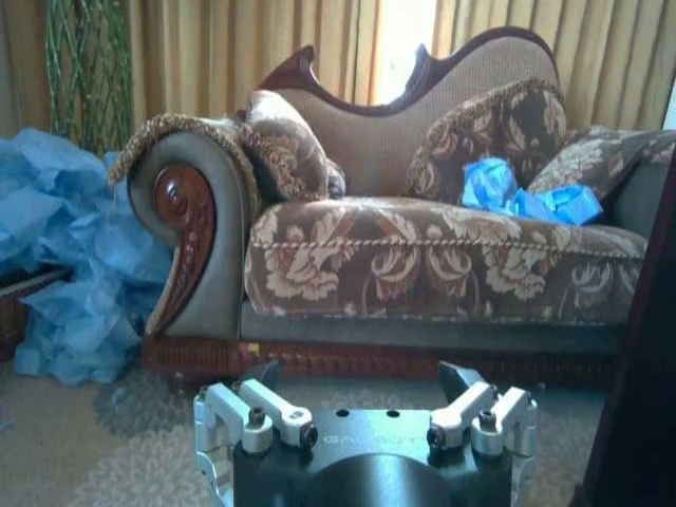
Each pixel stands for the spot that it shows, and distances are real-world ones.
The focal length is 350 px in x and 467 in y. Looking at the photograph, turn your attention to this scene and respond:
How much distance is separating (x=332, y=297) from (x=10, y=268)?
1031 millimetres

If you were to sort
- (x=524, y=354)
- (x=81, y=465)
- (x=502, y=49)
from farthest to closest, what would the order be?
(x=502, y=49) → (x=524, y=354) → (x=81, y=465)

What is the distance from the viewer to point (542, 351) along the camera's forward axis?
3.731ft

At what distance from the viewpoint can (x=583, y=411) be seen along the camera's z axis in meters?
1.185

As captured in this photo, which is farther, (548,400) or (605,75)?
(605,75)

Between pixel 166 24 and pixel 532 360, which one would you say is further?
pixel 166 24

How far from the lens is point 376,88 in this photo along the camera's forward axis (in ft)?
7.245

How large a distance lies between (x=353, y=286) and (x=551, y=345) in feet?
2.355

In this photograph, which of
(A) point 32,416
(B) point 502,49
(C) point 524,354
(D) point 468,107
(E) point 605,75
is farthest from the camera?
(E) point 605,75

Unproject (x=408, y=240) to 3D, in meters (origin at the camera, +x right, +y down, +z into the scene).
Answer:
(0.179, -0.034, 0.944)

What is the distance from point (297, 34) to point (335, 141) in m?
0.786

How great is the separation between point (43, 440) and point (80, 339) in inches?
8.39

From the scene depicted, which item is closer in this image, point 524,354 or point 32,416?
point 32,416

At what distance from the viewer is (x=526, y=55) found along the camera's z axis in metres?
1.844

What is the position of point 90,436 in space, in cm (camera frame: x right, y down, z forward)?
(-66.0, 35.3, 88.6)

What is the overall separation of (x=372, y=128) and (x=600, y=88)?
6.940ft

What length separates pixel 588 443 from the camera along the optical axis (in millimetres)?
1054

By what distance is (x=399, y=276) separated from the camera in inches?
36.98

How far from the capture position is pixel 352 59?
217.7 cm

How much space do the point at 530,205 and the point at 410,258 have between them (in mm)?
581

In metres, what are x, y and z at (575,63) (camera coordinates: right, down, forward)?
(1.737, -1.082, 2.555)

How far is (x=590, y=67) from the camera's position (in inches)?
101.59

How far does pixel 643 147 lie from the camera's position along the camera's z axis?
1.247 m
